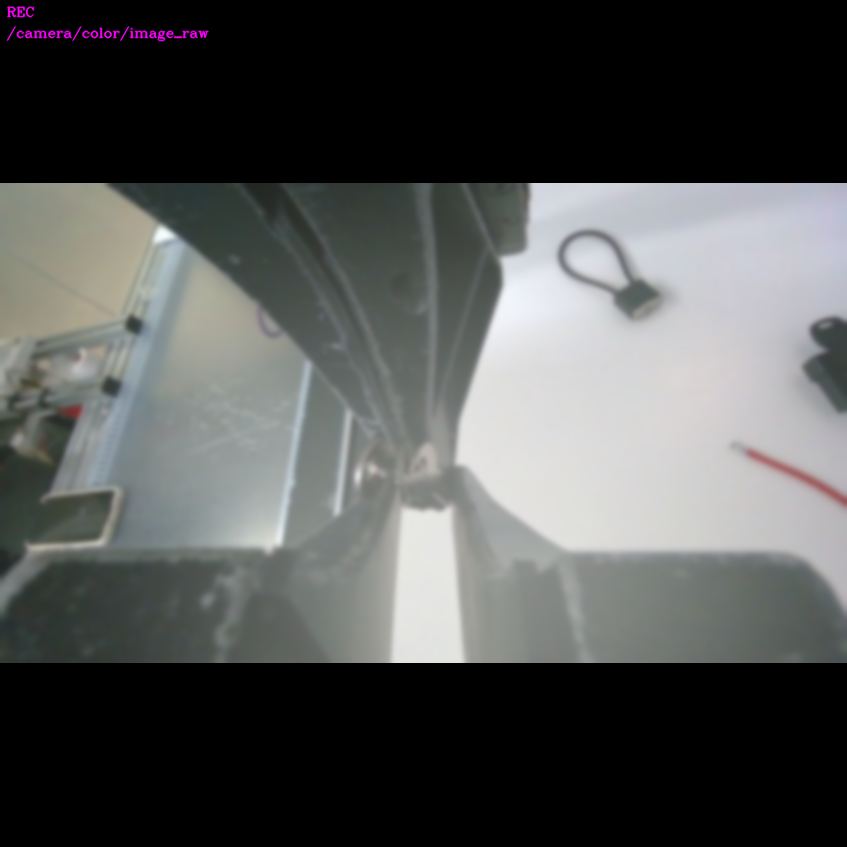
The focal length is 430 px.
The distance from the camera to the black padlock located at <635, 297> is 42.7 centimeters.
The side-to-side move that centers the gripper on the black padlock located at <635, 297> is 20.9 centimeters right.
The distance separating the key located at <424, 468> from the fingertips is 2.5 centimeters.
